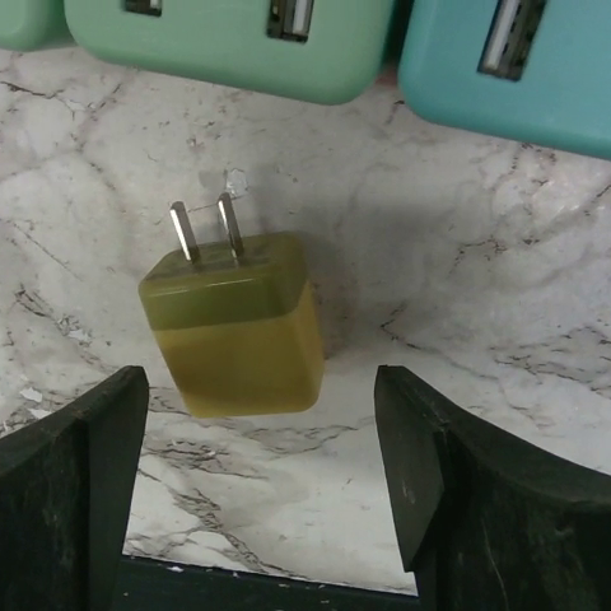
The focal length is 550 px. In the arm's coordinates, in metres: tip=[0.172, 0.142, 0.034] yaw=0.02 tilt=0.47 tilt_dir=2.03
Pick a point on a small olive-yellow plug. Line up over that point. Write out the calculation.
Small olive-yellow plug: pixel (225, 292)
Going straight down, the gripper lands at: (262, 377)
Offset right in the image ≈ -0.008 m
Offset up in the image ≈ 0.026 m
Image right, in the arm's axes = (cos(yaw), sin(yaw)) = (cos(0.02), sin(0.02)) = (1.000, 0.020)
Image up, in the arm's axes = (-sin(yaw), cos(yaw)) = (-0.020, 1.000)
Move = offset right × image right + offset up × image up = -0.008 × (1.000, 0.020) + 0.026 × (-0.020, 1.000) = (-0.009, 0.026) m
Target = tip + move = (0.172, 0.142) + (-0.009, 0.026) = (0.163, 0.168) m
Distance to move = √((-0.009)² + 0.026²) = 0.028 m
Already lined up (within 0.02 m)? 0.028 ≥ 0.02, so no
